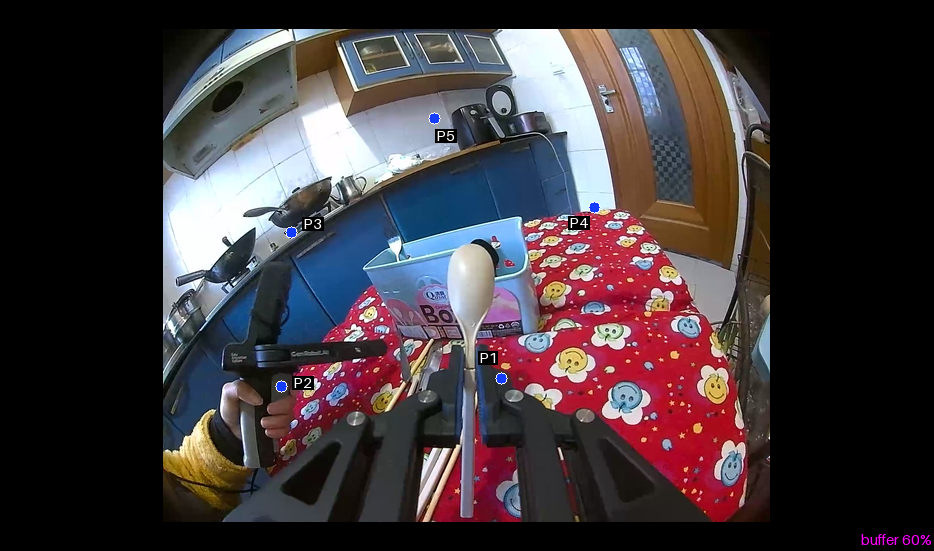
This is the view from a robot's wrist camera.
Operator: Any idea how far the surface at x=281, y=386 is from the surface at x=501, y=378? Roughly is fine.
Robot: 21 cm
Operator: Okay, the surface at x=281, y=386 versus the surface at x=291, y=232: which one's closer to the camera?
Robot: the surface at x=281, y=386
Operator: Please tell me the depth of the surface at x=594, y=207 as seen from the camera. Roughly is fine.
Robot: 136 cm
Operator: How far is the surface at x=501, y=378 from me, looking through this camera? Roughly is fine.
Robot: 9 cm
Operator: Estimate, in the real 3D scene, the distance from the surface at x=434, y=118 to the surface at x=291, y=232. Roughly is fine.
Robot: 110 cm
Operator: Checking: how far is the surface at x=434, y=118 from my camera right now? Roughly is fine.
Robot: 118 cm
